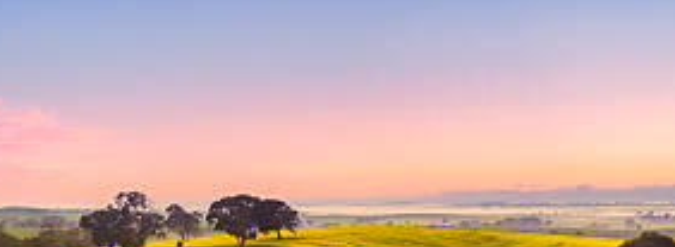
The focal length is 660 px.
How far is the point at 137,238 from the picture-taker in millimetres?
70019

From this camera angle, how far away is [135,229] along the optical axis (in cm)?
7072

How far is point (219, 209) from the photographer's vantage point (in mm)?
75573

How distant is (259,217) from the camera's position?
77.3 m

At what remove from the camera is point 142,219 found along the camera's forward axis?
242 feet

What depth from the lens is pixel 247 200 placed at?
7746cm
